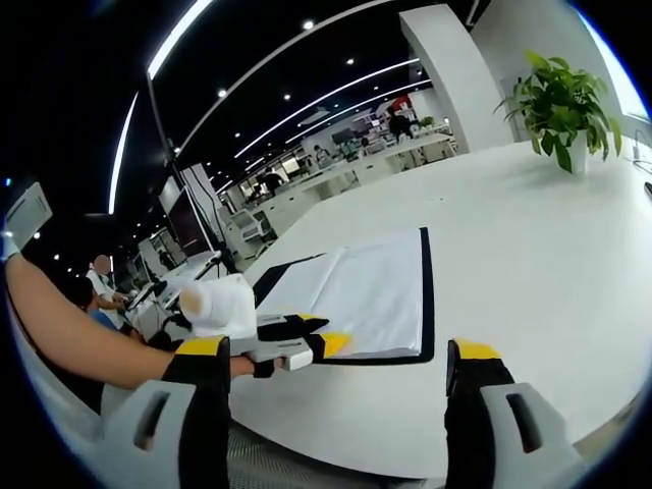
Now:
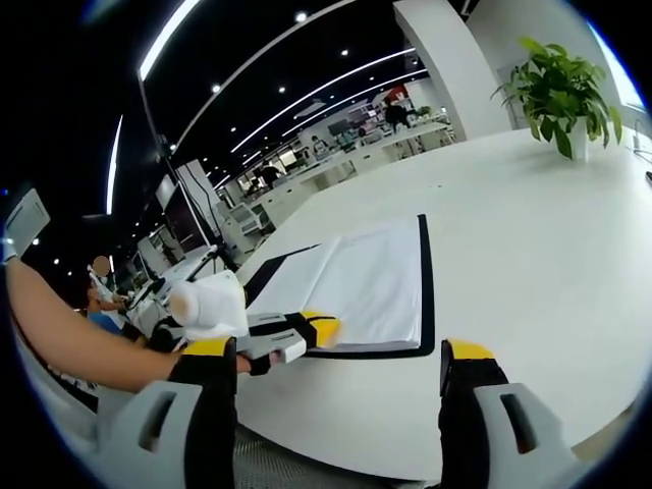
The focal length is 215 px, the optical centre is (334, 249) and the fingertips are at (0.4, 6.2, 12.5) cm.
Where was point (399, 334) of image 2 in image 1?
[402, 342]
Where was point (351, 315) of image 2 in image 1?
[356, 324]
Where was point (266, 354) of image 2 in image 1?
[271, 358]
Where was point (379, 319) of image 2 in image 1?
[383, 328]
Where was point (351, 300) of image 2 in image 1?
[356, 309]
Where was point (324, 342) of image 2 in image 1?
[331, 353]
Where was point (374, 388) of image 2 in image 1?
[378, 393]
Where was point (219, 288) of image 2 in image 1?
[229, 289]
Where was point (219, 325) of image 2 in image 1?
[230, 324]
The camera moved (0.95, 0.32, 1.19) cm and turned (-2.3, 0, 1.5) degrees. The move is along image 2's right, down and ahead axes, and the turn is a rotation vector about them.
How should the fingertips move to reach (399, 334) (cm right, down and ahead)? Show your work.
In image 1: (402, 342)
Lens distortion: small
Without the rotation = (402, 342) rotated by (2.3, 0, -1.5) degrees = (403, 330)
Parallax in x = 403 - 399 = 4 px, too small to triangulate
Depth ≈ 20.9 cm
Right of the camera ≈ 6.9 cm
Down from the camera ≈ 9.0 cm
From the fingertips = (right, down, depth) - fingertips = (6.9, 9.0, 20.9) - (0.4, 6.2, 12.5) = (6.5, 2.8, 8.4) cm
Is that point where the fingertips would close? no
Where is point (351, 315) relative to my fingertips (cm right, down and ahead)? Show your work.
In image 1: (356, 324)
Lens distortion: small
Without the rotation = (356, 324) rotated by (2.3, 0, -1.5) degrees = (358, 314)
Parallax in x = 358 - 351 = 7 px, too small to triangulate
Depth ≈ 27.1 cm
Right of the camera ≈ 2.2 cm
Down from the camera ≈ 8.6 cm
From the fingertips = (right, down, depth) - fingertips = (2.2, 8.6, 27.1) - (0.4, 6.2, 12.5) = (1.8, 2.4, 14.6) cm
Is that point where the fingertips would close? no
